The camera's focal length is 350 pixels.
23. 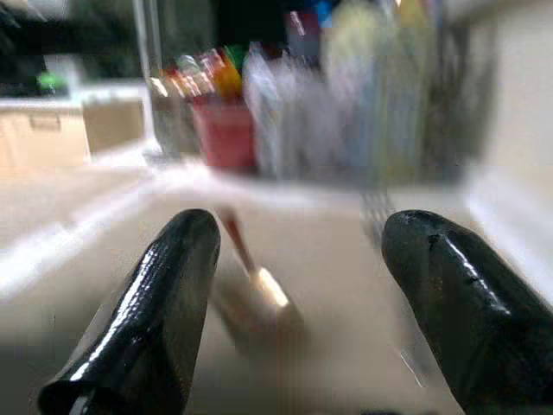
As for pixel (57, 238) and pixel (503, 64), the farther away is pixel (503, 64).
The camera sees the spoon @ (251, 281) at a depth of 24.7 cm.
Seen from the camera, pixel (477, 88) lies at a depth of 44.2 cm.
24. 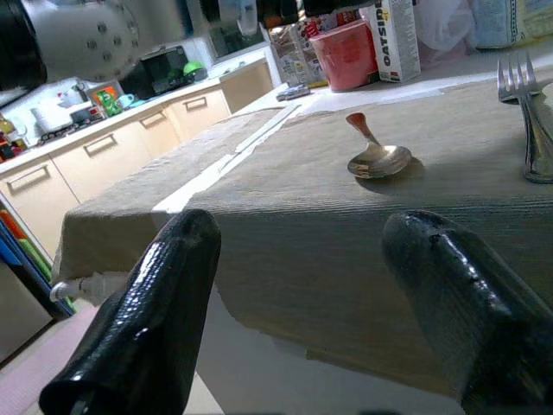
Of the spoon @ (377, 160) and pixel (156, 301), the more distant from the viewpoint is the spoon @ (377, 160).
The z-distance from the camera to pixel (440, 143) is 23.9 cm.
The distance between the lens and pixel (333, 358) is 30.4 cm.
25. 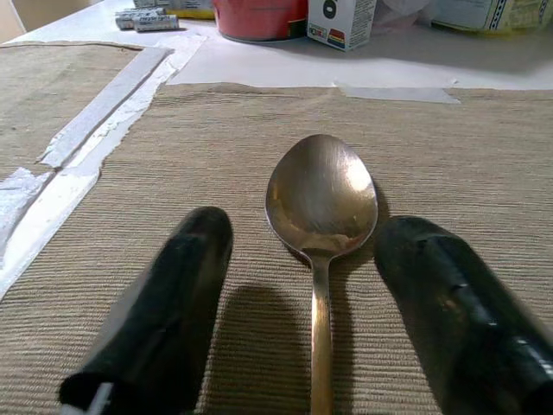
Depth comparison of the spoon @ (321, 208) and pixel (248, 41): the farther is pixel (248, 41).
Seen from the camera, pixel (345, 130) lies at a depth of 18.0 cm.
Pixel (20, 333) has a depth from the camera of 9.7 cm.
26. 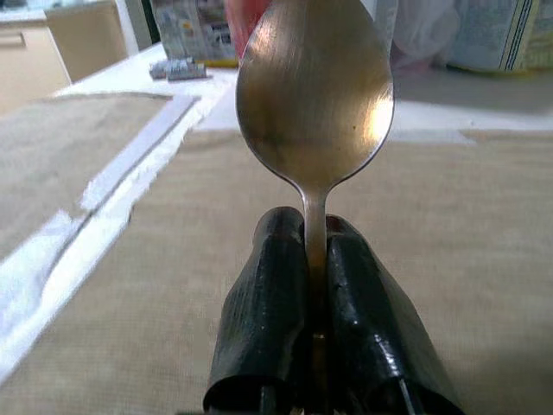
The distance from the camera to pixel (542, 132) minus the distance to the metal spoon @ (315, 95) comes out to 11.0 cm.
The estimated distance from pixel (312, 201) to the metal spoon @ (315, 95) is 3.2 cm.
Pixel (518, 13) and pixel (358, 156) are 27.3 cm apart.
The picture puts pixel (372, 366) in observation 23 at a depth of 17.7 cm.
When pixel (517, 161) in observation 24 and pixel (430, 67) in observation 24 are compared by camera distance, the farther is pixel (430, 67) in observation 24.
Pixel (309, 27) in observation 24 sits 58.2 cm from the camera.
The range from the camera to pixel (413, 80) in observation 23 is 41.0 cm.
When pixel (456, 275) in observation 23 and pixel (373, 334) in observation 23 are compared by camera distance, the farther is pixel (373, 334) in observation 23.
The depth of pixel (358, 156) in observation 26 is 10.0 cm.
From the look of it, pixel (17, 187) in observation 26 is 20.3 cm from the camera.
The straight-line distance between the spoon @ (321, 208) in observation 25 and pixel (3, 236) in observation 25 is 11.7 cm.
